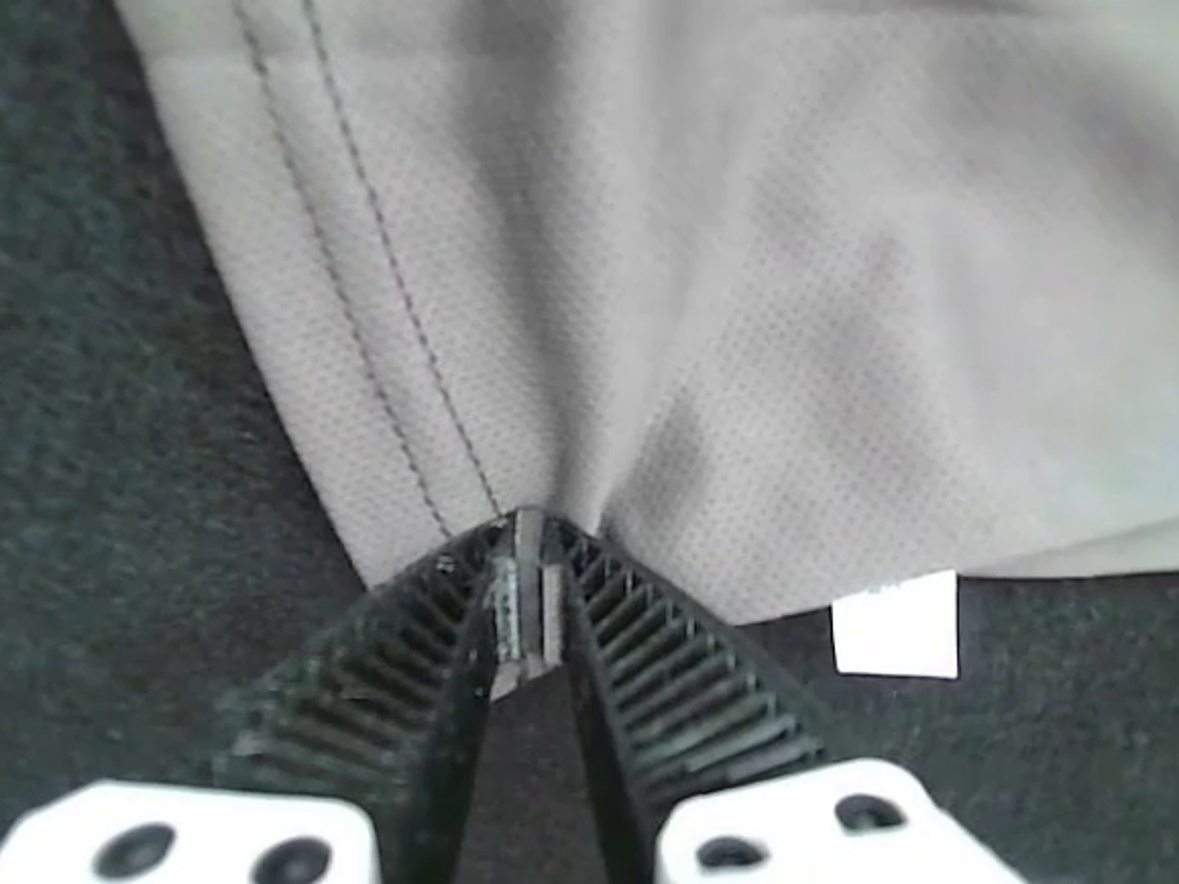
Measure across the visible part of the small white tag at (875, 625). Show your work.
True size: about 2.5 cm
Endpoints: (831, 625), (958, 625)
Size in the image = 958 - 831 = 127 px
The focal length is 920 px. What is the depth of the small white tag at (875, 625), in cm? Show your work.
Depth = focal length * true size / size in the image = 920 * 2.5 / 127 = 18.1 cm
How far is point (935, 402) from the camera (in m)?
0.160
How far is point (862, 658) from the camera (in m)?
0.190
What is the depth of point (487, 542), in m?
0.134
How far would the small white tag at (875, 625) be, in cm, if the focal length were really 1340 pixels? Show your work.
Depth = focal length * true size / size in the image = 1340 * 2.5 / 127 = 26.4 cm
